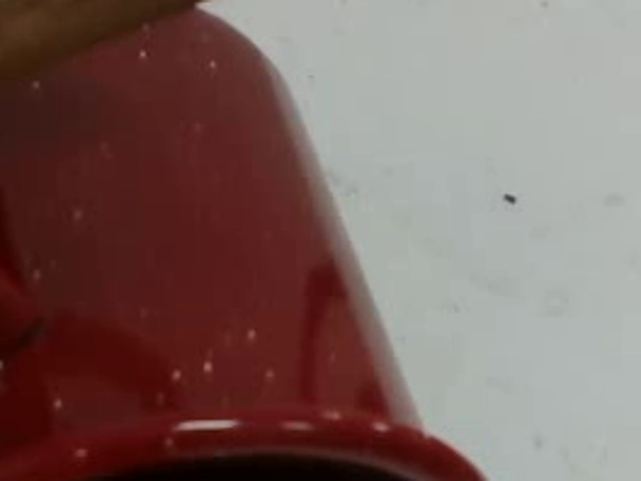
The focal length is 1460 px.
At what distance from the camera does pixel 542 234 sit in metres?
0.37

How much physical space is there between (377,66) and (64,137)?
0.22 m

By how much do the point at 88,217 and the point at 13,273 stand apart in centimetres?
1.4

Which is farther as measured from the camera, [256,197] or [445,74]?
[445,74]

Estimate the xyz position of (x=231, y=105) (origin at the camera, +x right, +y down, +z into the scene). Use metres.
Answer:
(-0.012, -0.019, 0.207)

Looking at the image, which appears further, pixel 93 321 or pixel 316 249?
pixel 316 249

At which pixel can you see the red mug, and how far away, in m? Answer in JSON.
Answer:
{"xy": [122, 372], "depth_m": 0.160}

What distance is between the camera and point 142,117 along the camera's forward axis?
0.636ft

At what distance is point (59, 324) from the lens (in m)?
0.16

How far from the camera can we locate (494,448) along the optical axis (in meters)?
0.33

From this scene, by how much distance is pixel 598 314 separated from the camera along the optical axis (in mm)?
361

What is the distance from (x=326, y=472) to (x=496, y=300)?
0.14 metres

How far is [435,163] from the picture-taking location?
1.241ft

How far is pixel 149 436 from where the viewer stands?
153 millimetres

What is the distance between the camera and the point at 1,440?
15.4 cm

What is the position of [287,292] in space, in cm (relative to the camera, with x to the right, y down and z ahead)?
(-0.4, 0.6, 18.0)

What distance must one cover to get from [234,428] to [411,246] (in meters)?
0.21

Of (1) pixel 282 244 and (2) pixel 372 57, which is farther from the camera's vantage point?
(2) pixel 372 57
